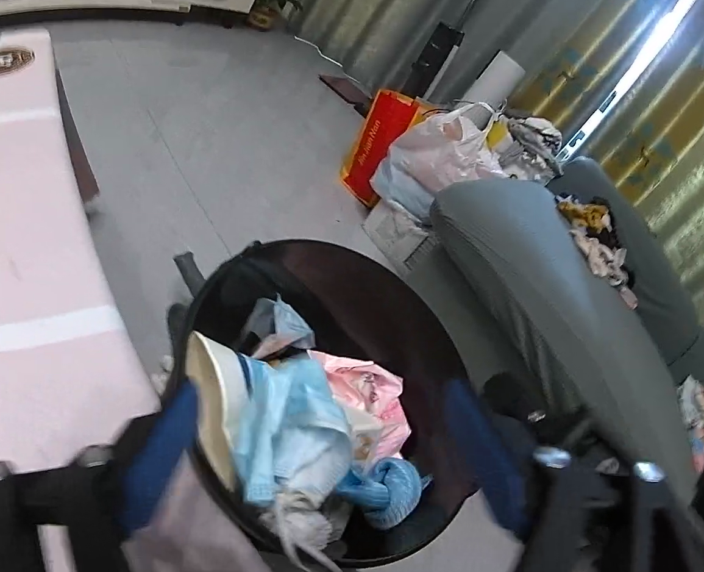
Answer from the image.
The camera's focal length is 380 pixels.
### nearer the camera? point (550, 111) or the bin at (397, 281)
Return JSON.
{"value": "bin at (397, 281)"}

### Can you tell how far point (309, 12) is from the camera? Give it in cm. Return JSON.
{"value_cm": 214.8}

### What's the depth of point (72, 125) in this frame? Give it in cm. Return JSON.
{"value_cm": 42.3}

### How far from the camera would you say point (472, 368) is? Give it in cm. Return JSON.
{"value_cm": 74.7}

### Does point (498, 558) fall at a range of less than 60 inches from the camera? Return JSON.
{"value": true}

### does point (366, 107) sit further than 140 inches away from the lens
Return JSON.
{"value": false}

